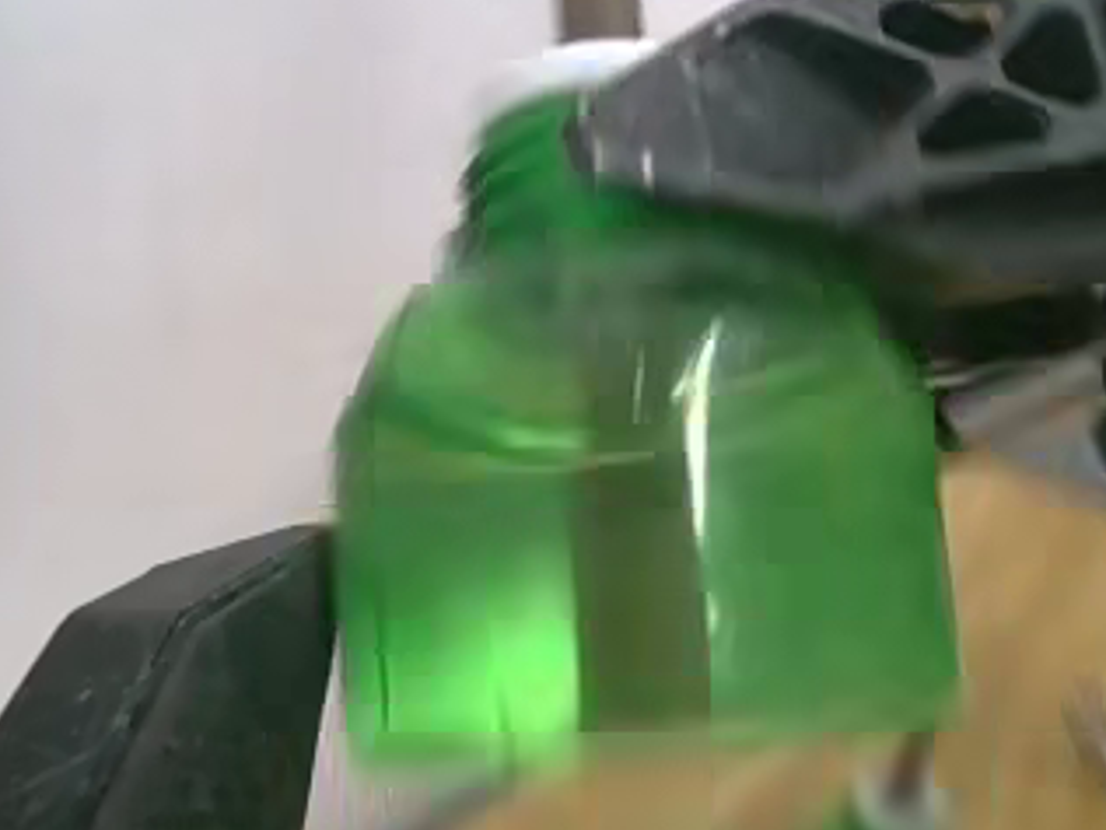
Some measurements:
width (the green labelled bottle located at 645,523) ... 41 mm
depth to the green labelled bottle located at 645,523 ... 91 mm
